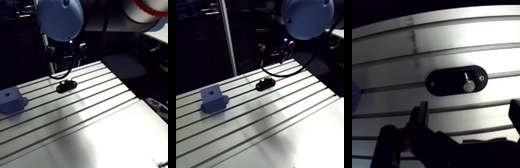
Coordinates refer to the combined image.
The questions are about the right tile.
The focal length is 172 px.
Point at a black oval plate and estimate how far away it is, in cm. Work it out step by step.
Position in the image: (448, 82)
Opposite edges: (424, 84), (488, 77)
Size in the image = √((488 - 424)² + (84 - 77)²) = 64 px
Physical size ≈ 10.6 cm
Depth = focal length · physical size / size in the image = 172 · 10.6 / 64 = 28.5 cm
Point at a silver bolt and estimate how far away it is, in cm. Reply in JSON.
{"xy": [467, 85], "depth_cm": 24.0}
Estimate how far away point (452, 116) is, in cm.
30.4
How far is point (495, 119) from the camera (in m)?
0.30
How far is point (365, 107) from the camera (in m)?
0.32
